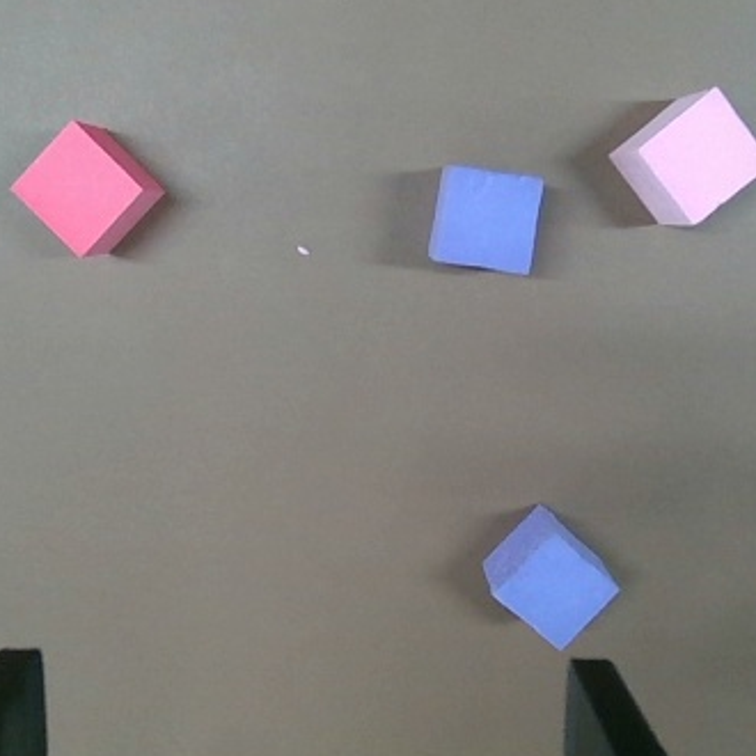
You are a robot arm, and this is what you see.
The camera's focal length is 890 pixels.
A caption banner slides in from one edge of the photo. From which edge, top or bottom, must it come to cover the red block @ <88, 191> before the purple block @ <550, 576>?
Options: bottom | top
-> top
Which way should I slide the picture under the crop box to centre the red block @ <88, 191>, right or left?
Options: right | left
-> right
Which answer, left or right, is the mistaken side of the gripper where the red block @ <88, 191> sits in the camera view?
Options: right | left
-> right
